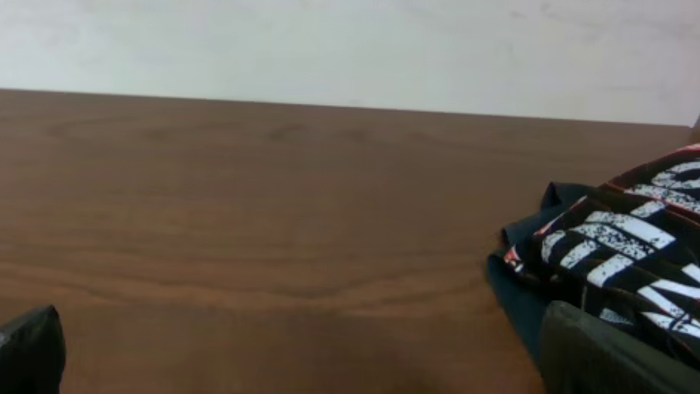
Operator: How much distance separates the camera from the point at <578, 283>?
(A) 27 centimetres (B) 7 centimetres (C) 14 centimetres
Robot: A
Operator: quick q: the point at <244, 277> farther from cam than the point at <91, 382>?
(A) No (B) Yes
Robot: B
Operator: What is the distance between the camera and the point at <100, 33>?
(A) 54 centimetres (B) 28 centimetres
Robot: A
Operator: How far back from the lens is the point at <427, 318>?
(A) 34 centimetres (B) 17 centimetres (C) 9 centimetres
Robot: A
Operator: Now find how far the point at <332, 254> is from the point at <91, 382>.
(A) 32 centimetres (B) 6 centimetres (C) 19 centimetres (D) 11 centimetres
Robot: C
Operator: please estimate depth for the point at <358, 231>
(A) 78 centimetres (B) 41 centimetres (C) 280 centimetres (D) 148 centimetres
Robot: B
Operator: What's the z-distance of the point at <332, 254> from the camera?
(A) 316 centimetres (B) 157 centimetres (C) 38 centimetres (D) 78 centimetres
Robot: C
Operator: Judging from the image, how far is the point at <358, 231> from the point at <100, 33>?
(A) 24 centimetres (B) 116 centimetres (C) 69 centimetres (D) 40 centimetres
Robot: D
